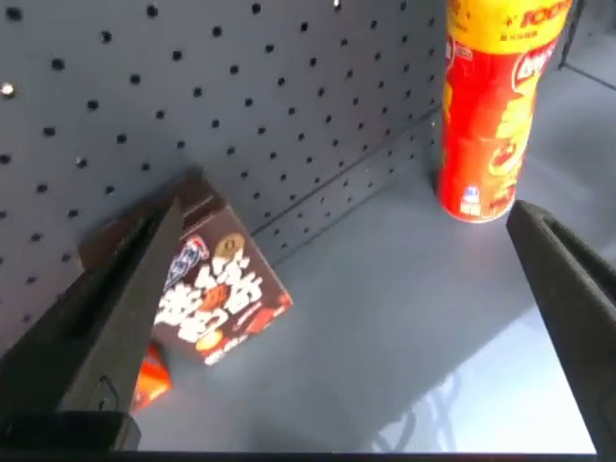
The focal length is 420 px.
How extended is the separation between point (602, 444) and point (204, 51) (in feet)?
0.764

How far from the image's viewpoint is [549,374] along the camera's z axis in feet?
0.954

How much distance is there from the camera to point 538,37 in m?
0.223

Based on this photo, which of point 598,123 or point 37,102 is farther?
point 598,123

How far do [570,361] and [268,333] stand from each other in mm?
284

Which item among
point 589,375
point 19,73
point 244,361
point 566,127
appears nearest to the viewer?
point 589,375

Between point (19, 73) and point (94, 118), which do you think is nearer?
point (19, 73)

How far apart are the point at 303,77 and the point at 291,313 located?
191 mm

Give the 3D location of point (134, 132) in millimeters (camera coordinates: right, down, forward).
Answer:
(-97, -55, 238)

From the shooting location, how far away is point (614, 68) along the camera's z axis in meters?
0.436

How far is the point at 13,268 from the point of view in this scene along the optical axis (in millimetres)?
252

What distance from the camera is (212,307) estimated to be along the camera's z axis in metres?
0.298

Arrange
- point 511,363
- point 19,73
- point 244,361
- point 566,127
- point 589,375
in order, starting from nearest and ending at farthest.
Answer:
1. point 589,375
2. point 19,73
3. point 511,363
4. point 244,361
5. point 566,127

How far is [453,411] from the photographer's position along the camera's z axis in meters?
0.293

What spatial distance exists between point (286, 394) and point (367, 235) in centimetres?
15.4

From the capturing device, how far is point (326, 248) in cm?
38.9

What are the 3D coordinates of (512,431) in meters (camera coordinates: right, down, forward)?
(0.137, 0.135, 0.278)

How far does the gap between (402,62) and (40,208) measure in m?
0.260

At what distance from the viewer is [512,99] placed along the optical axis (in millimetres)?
255

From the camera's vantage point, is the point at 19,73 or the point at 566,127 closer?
the point at 19,73

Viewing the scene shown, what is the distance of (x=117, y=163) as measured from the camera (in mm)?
245

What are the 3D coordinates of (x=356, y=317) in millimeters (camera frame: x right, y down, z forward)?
(40, 72, 346)

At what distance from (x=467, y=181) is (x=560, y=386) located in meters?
0.159
